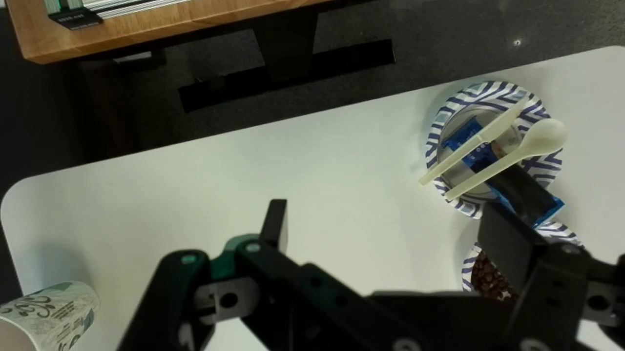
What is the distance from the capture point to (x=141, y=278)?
405mm

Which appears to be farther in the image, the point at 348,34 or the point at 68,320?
the point at 348,34

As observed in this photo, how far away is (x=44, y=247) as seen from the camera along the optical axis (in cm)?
39.7

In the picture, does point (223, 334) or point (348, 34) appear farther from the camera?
point (348, 34)

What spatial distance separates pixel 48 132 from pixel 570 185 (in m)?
0.824

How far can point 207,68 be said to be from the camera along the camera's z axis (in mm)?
1093

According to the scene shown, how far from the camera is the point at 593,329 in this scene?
0.445m

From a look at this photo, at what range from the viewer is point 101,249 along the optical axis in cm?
40.0

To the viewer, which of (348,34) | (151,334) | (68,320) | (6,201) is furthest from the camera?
(348,34)

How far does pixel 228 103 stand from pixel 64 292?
2.645ft

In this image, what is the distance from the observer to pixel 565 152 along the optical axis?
41.7cm

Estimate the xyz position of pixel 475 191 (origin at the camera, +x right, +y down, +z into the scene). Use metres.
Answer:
(0.178, 0.017, 0.397)

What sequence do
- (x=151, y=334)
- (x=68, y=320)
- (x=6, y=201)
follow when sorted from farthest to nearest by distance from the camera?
(x=6, y=201)
(x=68, y=320)
(x=151, y=334)

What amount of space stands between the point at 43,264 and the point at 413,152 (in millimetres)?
433

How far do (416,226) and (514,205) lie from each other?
0.104 m

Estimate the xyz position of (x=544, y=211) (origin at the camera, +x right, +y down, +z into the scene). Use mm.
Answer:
(239, 37, 375)

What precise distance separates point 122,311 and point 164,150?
7.52 inches

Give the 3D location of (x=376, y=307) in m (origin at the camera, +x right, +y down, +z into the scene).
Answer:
(0.014, 0.029, 0.079)

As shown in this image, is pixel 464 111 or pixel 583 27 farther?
pixel 583 27

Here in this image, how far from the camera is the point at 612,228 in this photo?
42.7 cm

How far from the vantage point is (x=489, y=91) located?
0.379 meters

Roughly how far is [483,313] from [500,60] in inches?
48.10

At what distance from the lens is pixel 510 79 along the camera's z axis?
0.408m
